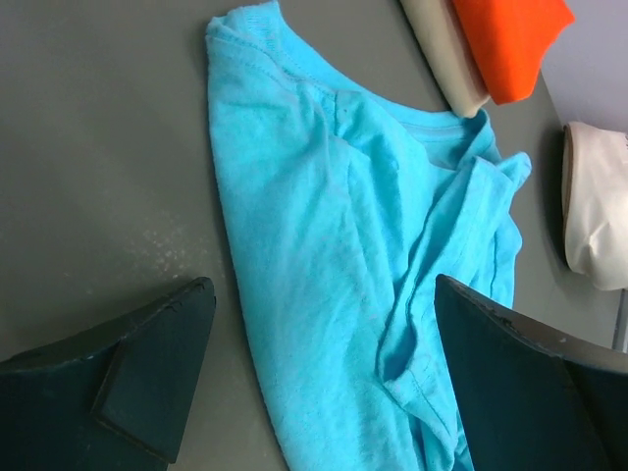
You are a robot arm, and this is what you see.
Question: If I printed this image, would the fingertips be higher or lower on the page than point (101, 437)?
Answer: higher

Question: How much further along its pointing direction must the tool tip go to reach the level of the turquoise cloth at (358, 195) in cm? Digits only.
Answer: 5.6

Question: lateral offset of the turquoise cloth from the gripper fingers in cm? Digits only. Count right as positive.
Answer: 1.8

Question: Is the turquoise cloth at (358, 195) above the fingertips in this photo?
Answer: yes

